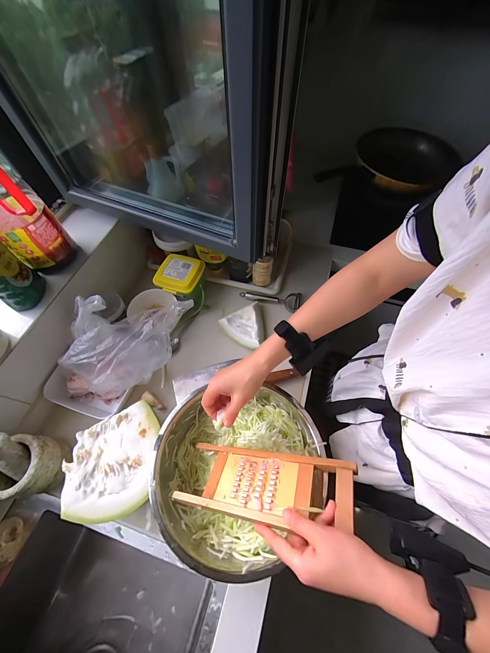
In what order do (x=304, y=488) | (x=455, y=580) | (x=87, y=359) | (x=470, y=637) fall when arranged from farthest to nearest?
(x=87, y=359), (x=304, y=488), (x=455, y=580), (x=470, y=637)

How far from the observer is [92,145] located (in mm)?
597

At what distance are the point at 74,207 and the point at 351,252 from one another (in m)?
0.838

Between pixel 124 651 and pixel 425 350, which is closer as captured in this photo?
pixel 425 350

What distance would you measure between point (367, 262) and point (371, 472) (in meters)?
0.330

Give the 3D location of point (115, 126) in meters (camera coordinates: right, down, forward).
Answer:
(-0.302, -0.467, 0.588)

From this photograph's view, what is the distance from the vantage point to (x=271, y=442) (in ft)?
1.484

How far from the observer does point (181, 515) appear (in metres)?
0.433

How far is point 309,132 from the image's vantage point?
0.886m

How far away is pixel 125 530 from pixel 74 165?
0.792 metres

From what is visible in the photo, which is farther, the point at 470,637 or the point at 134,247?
the point at 134,247

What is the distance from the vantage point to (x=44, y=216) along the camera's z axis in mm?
500

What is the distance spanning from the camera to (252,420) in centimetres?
50.1

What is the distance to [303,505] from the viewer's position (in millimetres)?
333

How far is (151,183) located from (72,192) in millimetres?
193

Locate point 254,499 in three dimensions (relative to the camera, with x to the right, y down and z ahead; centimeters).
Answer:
(1.3, 24.6, 35.9)

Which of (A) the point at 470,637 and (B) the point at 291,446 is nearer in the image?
(A) the point at 470,637

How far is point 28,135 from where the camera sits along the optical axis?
1.646 ft

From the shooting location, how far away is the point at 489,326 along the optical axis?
189mm

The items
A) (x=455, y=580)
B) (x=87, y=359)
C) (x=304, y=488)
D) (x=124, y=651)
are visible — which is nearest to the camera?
(x=455, y=580)

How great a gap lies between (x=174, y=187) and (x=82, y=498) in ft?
2.113

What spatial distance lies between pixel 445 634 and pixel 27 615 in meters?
0.975

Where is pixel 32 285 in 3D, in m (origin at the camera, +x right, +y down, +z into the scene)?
(-0.447, -0.087, 0.530)
